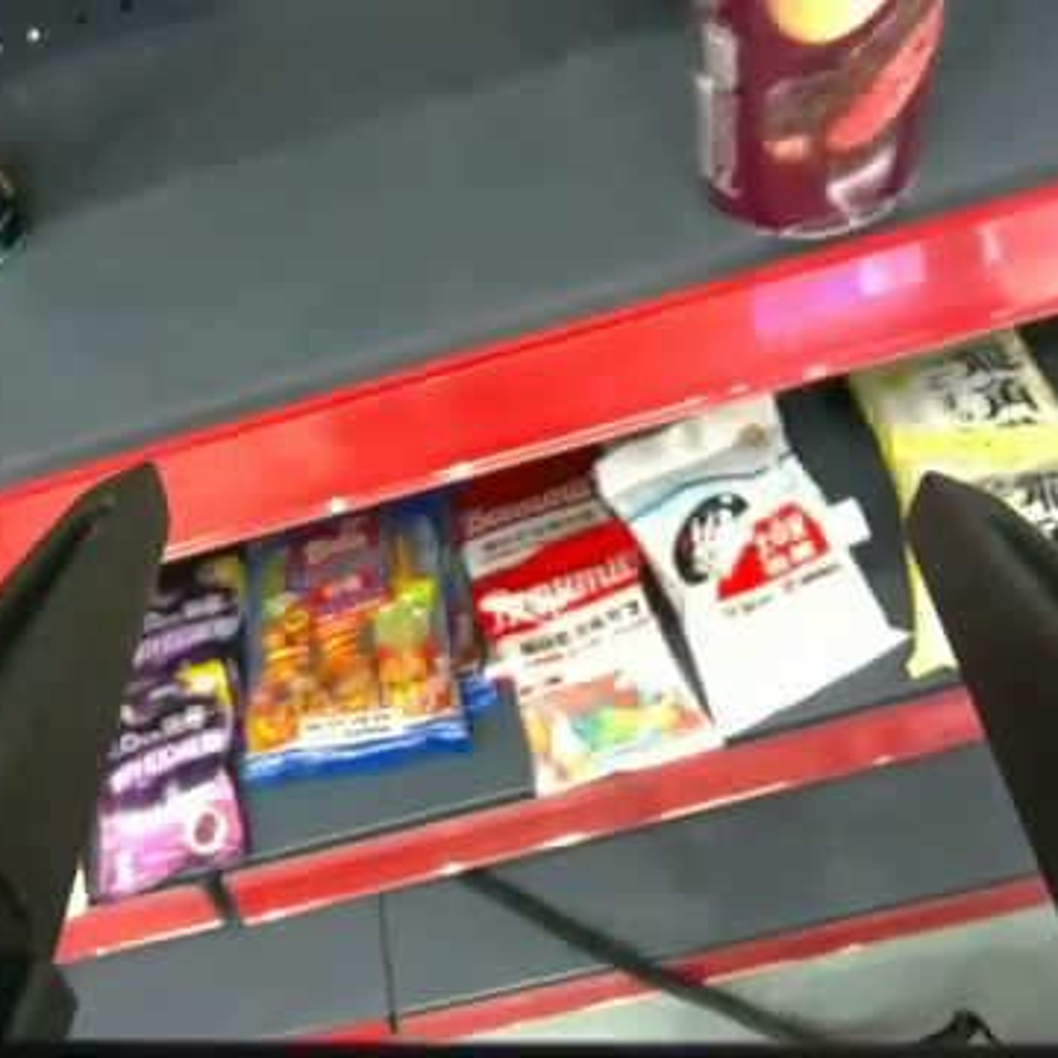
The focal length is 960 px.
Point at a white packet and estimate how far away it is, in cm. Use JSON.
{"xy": [745, 533], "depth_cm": 65.2}
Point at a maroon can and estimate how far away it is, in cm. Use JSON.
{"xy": [815, 63], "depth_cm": 24.7}
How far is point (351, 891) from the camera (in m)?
0.659
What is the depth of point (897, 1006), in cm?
94.6
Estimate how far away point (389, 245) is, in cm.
33.3
